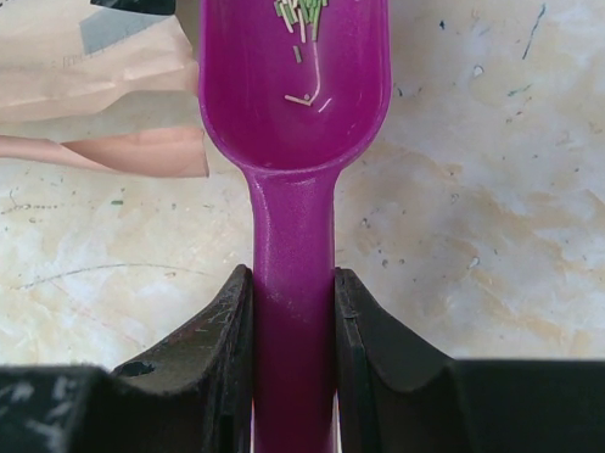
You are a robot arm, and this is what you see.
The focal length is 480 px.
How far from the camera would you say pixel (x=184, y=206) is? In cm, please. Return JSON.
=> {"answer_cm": 23.2}
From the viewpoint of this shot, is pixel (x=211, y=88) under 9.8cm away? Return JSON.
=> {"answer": false}
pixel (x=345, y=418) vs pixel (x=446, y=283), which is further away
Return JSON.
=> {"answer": "pixel (x=446, y=283)"}
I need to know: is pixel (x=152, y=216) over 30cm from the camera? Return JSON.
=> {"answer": false}
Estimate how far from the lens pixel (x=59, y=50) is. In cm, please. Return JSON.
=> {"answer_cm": 17.2}
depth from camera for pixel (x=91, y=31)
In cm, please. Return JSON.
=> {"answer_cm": 17.1}
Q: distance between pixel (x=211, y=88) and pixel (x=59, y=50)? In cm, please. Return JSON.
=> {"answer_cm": 6.8}
